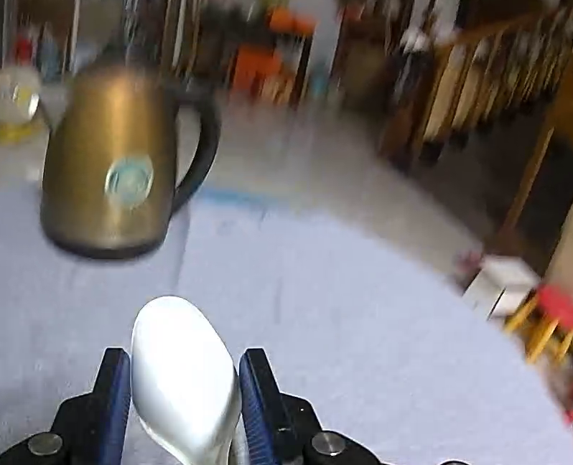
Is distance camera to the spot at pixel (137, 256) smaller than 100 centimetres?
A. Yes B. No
A
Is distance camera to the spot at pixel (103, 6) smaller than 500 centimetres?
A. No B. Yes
B
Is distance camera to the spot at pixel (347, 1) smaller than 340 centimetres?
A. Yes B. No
B
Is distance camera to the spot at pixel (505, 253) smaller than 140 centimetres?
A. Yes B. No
B
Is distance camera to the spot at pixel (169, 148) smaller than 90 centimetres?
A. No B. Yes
B
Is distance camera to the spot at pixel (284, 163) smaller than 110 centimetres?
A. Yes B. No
B
